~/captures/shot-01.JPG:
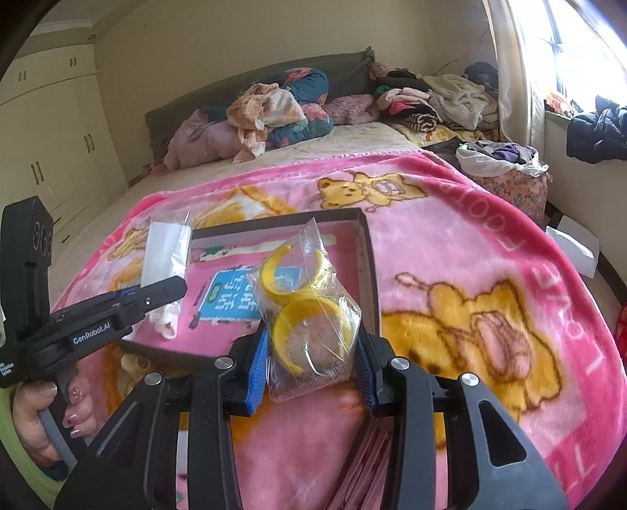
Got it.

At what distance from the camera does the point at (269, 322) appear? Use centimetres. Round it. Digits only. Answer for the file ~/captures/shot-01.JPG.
11
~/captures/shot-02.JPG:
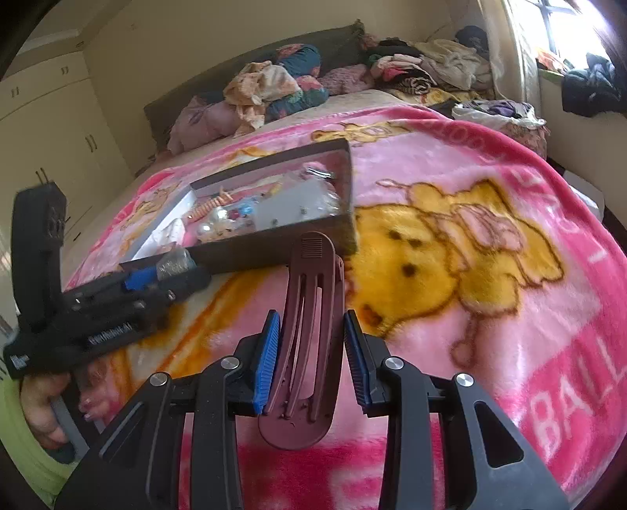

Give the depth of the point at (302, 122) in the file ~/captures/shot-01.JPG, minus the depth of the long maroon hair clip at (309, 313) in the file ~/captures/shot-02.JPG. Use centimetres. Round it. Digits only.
91
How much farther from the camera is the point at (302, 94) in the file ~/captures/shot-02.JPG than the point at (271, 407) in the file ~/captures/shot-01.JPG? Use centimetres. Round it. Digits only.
84
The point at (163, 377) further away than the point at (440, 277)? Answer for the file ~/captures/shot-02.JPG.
no
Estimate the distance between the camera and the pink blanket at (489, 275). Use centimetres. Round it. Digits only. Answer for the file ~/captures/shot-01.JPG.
22
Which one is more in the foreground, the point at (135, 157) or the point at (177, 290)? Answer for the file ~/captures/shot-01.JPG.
point at (177, 290)
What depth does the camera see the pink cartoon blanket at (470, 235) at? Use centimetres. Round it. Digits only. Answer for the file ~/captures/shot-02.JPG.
17
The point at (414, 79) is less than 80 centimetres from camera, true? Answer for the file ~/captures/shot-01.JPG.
no
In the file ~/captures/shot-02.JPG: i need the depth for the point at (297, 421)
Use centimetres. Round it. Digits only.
8
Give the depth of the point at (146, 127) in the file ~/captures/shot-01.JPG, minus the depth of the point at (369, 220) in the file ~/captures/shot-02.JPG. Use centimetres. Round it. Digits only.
163
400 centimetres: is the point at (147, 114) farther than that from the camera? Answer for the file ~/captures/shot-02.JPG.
no
